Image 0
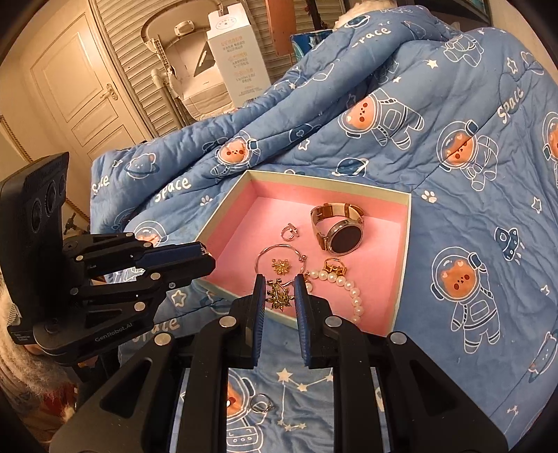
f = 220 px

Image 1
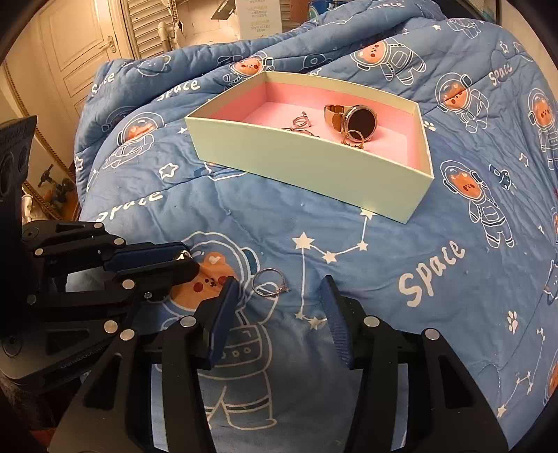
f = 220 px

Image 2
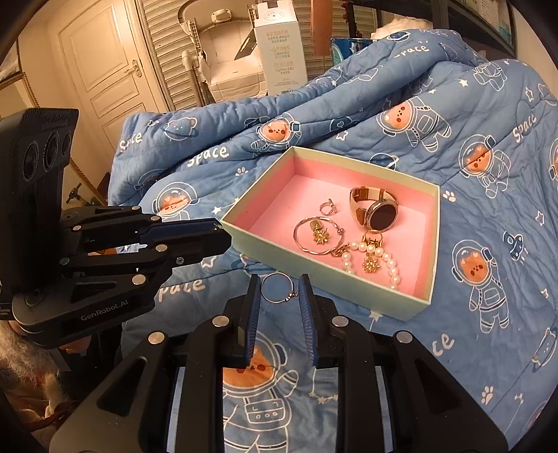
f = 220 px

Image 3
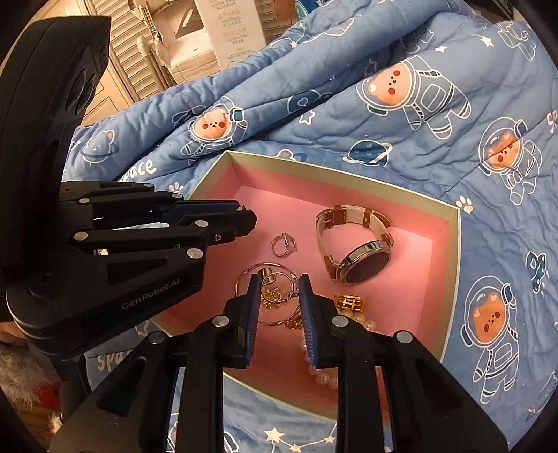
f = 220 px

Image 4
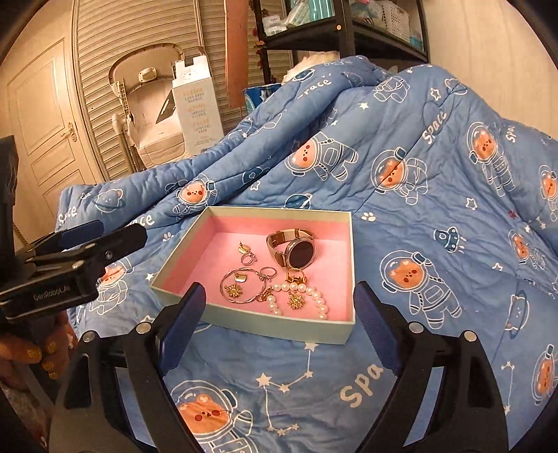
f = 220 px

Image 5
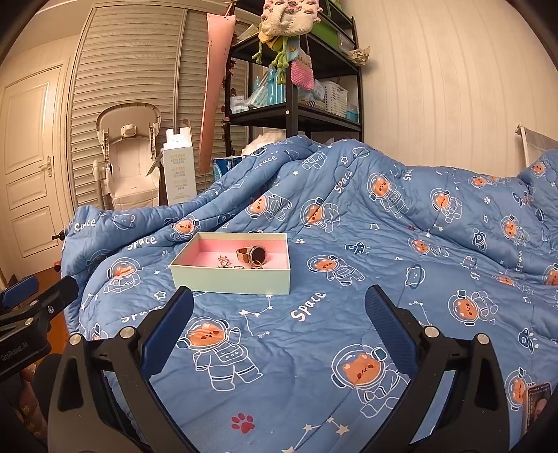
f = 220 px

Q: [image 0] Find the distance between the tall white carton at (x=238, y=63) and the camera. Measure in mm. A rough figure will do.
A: 414 millimeters
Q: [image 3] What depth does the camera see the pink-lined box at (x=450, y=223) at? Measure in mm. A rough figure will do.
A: 121 millimeters
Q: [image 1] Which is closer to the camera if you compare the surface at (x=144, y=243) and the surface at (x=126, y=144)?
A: the surface at (x=144, y=243)
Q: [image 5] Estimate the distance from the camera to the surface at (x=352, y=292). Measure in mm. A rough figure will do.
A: 326 millimeters
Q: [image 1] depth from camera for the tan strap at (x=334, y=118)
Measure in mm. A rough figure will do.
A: 196 millimeters
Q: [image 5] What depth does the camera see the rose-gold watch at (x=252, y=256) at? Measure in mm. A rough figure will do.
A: 405 millimeters
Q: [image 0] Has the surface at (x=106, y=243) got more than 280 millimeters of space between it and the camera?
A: no
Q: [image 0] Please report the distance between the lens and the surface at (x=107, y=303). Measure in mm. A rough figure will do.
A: 93 millimeters
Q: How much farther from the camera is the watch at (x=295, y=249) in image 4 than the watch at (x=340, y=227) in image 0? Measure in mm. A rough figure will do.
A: 43 millimeters
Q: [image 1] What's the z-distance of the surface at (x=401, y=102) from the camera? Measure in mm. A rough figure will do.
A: 186 millimeters
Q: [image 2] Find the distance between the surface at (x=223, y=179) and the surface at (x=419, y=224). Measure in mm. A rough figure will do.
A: 277 millimeters
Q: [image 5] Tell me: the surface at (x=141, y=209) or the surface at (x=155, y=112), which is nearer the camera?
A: the surface at (x=141, y=209)
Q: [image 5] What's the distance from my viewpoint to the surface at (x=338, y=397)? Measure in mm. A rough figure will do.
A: 158 millimeters
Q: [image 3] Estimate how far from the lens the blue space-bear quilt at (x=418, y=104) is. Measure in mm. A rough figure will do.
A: 141 millimeters
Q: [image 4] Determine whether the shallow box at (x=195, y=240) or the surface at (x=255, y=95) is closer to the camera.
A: the shallow box at (x=195, y=240)
